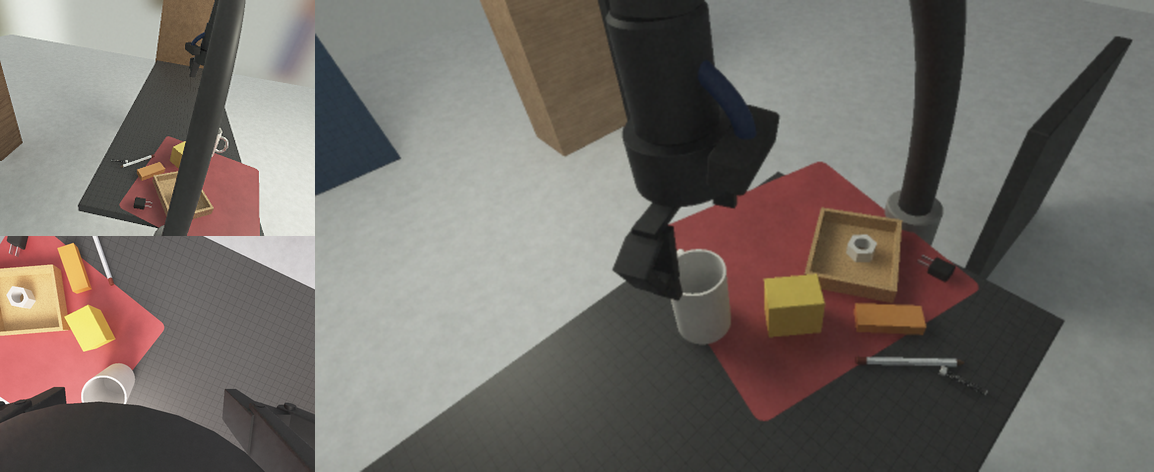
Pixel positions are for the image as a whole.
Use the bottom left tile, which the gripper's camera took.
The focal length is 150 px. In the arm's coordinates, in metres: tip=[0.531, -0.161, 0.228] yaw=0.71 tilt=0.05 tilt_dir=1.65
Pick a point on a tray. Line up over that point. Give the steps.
Tray: at (41, 305)
Going straight down, the gripper lands at: (151, 354)
Gap right in the picture ≈ -0.240 m
Gap up in the picture ≈ 0.106 m
Picture right, in the arm's axes = (cos(yaw), sin(yaw)) = (cos(0.71), sin(0.71)) = (0.758, 0.652)
Picture up, in the arm's axes = (-sin(yaw), cos(yaw)) = (-0.652, 0.758)
Move = gap right · picture right + gap up · picture up = -0.240 · (0.758, 0.652) + 0.106 · (-0.652, 0.758) = (-0.251, -0.076) m
New position = tip + move = (0.531, -0.161) + (-0.251, -0.076) = (0.280, -0.237) m
Length of the move = √((-0.251)² + (-0.076)²) = 0.262 m
Lined up to begin with (within 0.02 m)? 0.262 ≥ 0.02, so no
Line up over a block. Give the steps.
Block: at (89, 327)
Going straight down, the gripper lands at: (151, 354)
Gap right in the picture ≈ -0.113 m
Gap up in the picture ≈ 0.057 m
Picture right, in the arm's axes = (cos(yaw), sin(yaw)) = (cos(0.71), sin(0.71)) = (0.758, 0.652)
Picture up, in the arm's axes = (-sin(yaw), cos(yaw)) = (-0.652, 0.758)
Move = gap right · picture right + gap up · picture up = -0.113 · (0.758, 0.652) + 0.057 · (-0.652, 0.758) = (-0.123, -0.030) m
New position = tip + move = (0.531, -0.161) + (-0.123, -0.030) = (0.408, -0.191) m
Length of the move = √((-0.123)² + (-0.030)²) = 0.127 m
Lined up to begin with (within 0.02 m)? 0.127 ≥ 0.02, so no
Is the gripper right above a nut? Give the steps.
Nut: at (16, 297)
Going straight down, the gripper lands at: (151, 354)
Gap right in the picture ≈ -0.286 m
Gap up in the picture ≈ 0.120 m
Picture right, in the arm's axes = (cos(yaw), sin(yaw)) = (cos(0.71), sin(0.71)) = (0.758, 0.652)
Picture up, in the arm's axes = (-sin(yaw), cos(yaw)) = (-0.652, 0.758)
Move = gap right · picture right + gap up · picture up = -0.286 · (0.758, 0.652) + 0.120 · (-0.652, 0.758) = (-0.295, -0.096) m
New position = tip + move = (0.531, -0.161) + (-0.295, -0.096) = (0.236, -0.257) m
Length of the move = √((-0.295)² + (-0.096)²) = 0.310 m
Lined up (within 0.02 m)? 0.310 ≥ 0.02, so no
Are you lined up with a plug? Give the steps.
Plug: at (17, 243)
Going straight down, the gripper lands at: (151, 354)
Gap right in the picture ≈ -0.268 m
Gap up in the picture ≈ 0.222 m
Picture right, in the arm's axes = (cos(yaw), sin(yaw)) = (cos(0.71), sin(0.71)) = (0.758, 0.652)
Picture up, in the arm's axes = (-sin(yaw), cos(yaw)) = (-0.652, 0.758)
Move = gap right · picture right + gap up · picture up = -0.268 · (0.758, 0.652) + 0.222 · (-0.652, 0.758) = (-0.348, -0.006) m
New position = tip + move = (0.531, -0.161) + (-0.348, -0.006) = (0.183, -0.167) m
Length of the move = √((-0.348)² + (-0.006)²) = 0.348 m
Lined up (within 0.02 m)? 0.348 ≥ 0.02, so no
